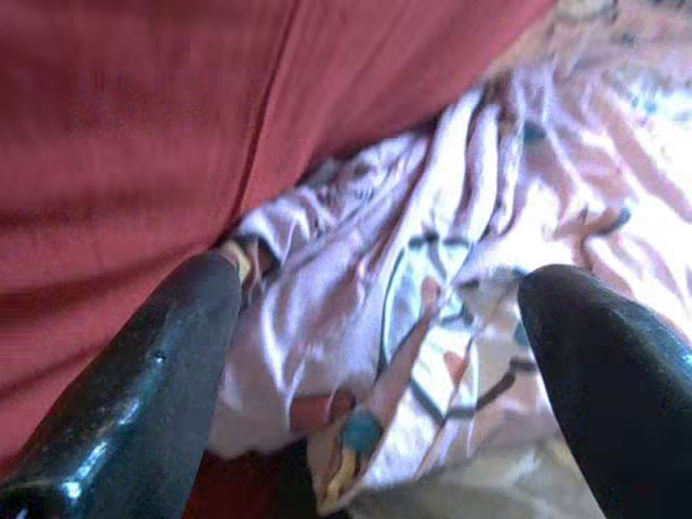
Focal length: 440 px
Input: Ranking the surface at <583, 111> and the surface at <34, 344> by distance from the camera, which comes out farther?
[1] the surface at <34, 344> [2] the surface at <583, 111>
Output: 2
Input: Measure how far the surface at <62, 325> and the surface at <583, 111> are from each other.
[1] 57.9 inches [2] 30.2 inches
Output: 2
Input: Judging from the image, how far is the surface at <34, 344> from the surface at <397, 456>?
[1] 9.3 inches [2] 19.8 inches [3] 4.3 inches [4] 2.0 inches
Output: 1
